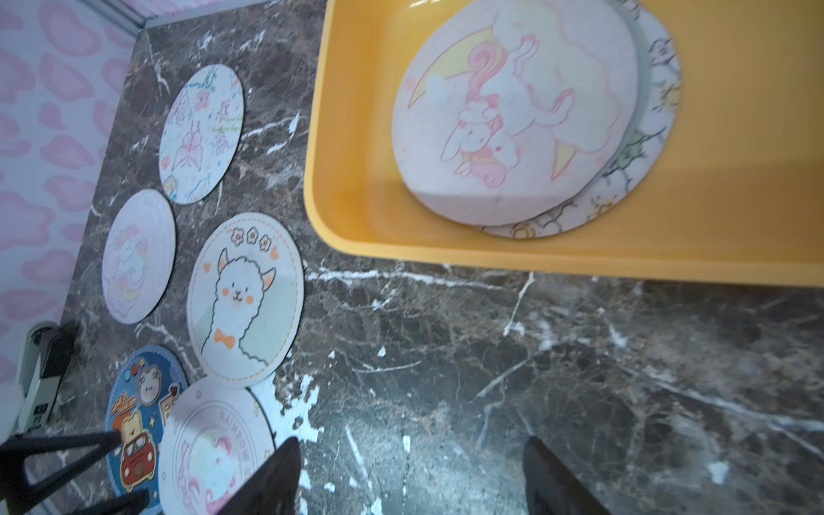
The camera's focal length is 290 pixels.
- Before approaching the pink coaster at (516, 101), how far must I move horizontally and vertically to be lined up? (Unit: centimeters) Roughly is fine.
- Right 7cm; up 9cm.
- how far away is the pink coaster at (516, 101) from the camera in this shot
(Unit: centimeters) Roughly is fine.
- 21cm.
